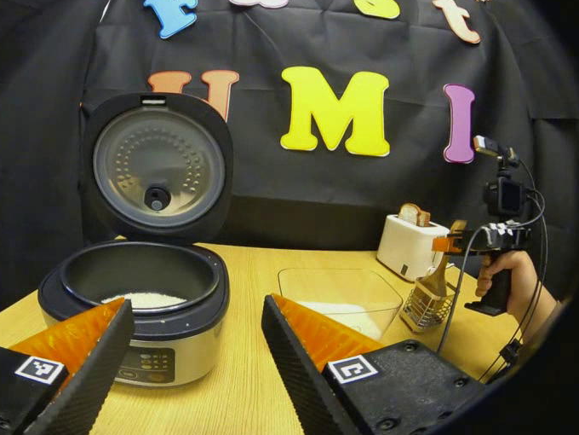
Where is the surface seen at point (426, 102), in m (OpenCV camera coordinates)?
(0.468, -0.374, 0.715)

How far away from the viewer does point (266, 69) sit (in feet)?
2.383

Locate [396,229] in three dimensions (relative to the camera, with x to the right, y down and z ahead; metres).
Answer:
(0.306, 0.043, 0.727)

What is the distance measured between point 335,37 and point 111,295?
0.954 m

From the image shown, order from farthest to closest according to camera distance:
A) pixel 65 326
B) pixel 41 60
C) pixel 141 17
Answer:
pixel 141 17 > pixel 41 60 > pixel 65 326

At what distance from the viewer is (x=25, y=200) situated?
55.0cm

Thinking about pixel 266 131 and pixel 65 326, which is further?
pixel 266 131

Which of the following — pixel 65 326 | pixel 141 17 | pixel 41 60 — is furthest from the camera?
pixel 141 17

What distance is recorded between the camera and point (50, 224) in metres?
0.658

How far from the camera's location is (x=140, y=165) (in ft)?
1.050

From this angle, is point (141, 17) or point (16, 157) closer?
point (16, 157)

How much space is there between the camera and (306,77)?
71.8cm

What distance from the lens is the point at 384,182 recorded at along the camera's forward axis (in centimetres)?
79.3

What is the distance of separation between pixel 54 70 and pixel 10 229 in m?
0.657

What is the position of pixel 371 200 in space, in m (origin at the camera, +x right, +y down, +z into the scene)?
(0.257, -0.054, 0.812)

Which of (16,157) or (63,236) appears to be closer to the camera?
(16,157)

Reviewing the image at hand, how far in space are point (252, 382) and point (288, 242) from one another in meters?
0.596

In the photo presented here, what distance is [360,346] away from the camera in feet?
0.326

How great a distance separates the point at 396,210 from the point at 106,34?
127.5 cm

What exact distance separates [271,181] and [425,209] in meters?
0.517

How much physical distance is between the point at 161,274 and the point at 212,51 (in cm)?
80.0

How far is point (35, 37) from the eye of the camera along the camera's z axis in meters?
0.388

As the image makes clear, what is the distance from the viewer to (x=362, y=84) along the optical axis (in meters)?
0.714
